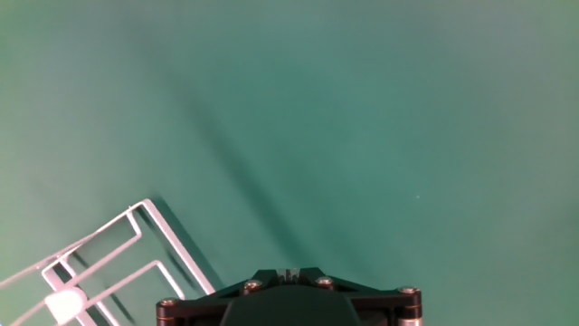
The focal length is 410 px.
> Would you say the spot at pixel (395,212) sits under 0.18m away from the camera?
no
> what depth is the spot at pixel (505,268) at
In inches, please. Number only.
15.6
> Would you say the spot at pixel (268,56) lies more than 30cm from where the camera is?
yes
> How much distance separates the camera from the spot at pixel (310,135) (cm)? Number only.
39.2
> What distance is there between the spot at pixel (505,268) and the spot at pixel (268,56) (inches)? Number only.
12.0
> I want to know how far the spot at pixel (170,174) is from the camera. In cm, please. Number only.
40.5
